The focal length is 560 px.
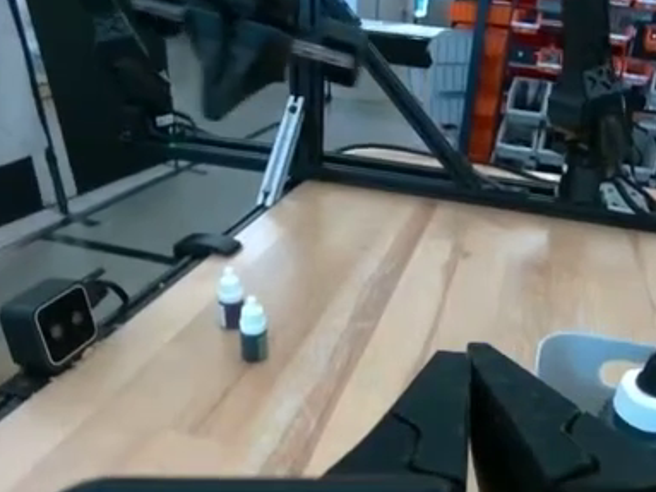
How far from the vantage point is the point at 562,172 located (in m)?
0.67

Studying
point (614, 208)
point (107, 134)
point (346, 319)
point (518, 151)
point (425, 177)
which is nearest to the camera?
point (346, 319)

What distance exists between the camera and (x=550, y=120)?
653mm

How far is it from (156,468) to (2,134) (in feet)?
7.78

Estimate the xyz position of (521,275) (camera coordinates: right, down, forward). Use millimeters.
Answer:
(187, 28, 522)

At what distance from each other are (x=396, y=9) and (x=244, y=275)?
435.9 cm

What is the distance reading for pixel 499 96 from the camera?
2.26 m

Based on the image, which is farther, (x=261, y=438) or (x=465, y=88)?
(x=465, y=88)

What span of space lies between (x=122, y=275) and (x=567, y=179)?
1.88 metres

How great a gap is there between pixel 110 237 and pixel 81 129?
548 millimetres

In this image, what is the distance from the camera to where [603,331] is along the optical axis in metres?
0.44

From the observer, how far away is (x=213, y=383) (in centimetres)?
38.4

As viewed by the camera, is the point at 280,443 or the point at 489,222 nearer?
the point at 280,443

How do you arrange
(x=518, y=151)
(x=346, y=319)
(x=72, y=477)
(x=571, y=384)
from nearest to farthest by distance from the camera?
(x=571, y=384)
(x=72, y=477)
(x=346, y=319)
(x=518, y=151)

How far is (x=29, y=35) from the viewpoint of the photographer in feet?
7.80

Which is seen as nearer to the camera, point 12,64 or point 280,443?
point 280,443

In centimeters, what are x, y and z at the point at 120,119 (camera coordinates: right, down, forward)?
(-28.3, -17.5, 83.8)

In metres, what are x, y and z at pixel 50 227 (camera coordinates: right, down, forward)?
(-1.168, -0.076, 2.597)

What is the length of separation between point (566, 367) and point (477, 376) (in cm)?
23.9

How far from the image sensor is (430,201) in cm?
69.2

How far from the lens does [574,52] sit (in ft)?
1.95

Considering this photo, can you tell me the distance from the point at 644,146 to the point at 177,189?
87.59 inches

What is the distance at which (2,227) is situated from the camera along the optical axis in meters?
2.45
